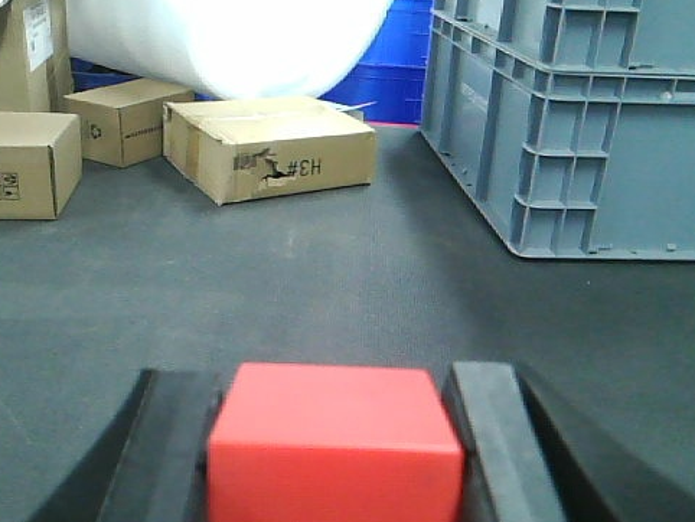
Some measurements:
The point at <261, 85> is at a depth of 119 cm.
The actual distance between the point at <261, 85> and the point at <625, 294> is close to 69 cm.
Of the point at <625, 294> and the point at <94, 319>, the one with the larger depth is the point at <625, 294>.
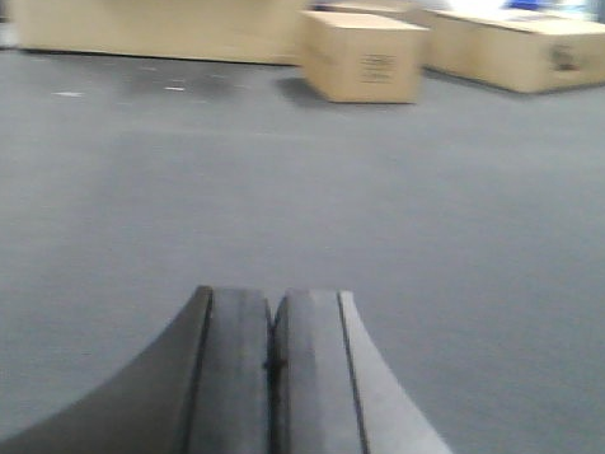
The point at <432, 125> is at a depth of 74 cm.
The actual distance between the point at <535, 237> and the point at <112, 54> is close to 68 cm.
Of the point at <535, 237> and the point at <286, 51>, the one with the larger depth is the point at <286, 51>.
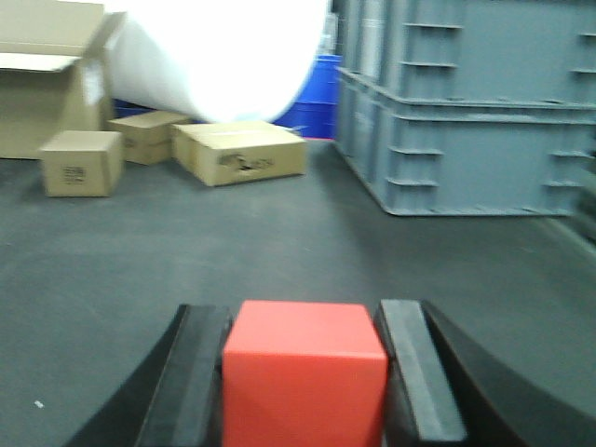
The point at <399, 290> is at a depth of 68 cm.
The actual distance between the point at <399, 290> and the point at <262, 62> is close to 89 cm.
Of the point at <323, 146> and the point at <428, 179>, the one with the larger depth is the point at <323, 146>.
